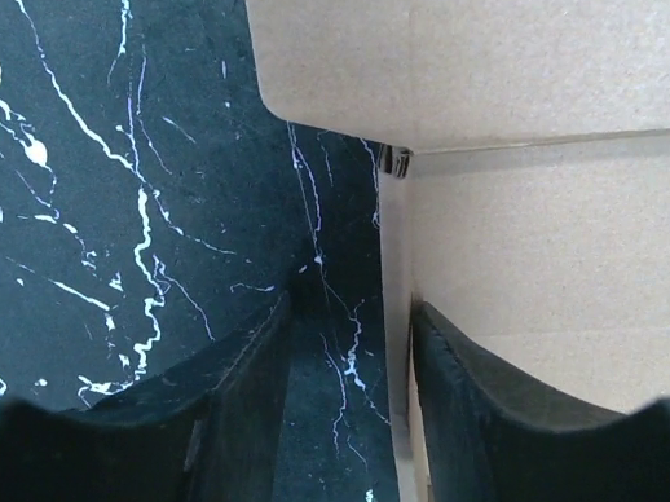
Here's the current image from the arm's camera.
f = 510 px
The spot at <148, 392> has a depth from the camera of 8.1 cm.
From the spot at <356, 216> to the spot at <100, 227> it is 7.2 cm.
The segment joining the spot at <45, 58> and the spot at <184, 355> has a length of 9.2 cm.
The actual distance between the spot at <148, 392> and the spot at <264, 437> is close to 4.0 cm.
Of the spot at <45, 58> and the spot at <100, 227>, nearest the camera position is the spot at <45, 58>.
